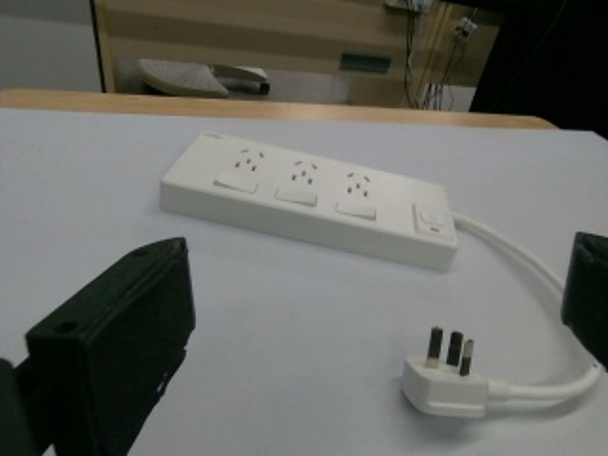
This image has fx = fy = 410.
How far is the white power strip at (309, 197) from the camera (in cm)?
30.0
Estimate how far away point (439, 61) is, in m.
1.700
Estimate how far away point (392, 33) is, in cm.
155.5
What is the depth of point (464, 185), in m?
0.422
